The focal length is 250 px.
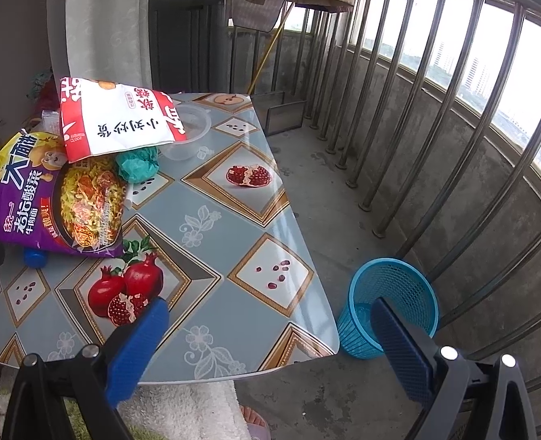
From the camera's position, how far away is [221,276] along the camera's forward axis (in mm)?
222

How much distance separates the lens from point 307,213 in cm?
96.7

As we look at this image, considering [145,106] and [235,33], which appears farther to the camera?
[235,33]

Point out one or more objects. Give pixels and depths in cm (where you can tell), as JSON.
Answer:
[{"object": "railing", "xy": [480, 122]}, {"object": "noodle bag", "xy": [34, 199]}, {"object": "tabletop", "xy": [226, 250], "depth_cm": 24.3}]

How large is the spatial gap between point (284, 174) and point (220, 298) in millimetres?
969

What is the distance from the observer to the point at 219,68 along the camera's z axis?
96.9cm

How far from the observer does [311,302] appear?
22.0 cm

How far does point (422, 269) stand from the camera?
0.83m

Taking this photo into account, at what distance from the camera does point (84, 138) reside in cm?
19.9

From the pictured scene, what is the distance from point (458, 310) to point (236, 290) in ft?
2.13

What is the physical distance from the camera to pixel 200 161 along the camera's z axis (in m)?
0.34

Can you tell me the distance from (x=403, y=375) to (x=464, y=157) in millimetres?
662

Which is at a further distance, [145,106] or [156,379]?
[145,106]

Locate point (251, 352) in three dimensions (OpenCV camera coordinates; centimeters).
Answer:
(-1.5, 10.5, 17.7)

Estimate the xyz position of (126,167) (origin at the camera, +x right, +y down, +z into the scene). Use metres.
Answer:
(-0.169, -0.064, 0.253)

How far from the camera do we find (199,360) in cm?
16.6

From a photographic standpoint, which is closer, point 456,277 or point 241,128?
point 241,128

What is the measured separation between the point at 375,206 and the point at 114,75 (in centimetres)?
126.6
